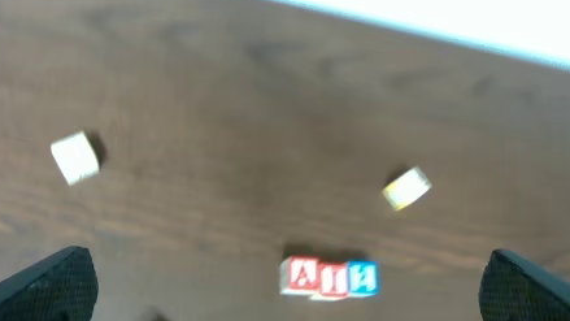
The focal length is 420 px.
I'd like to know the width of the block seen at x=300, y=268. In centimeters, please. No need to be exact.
Something like 3 cm.
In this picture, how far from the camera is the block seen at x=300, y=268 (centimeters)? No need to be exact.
Looks like 39 cm.
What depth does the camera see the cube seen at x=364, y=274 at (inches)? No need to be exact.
16 in, roughly.
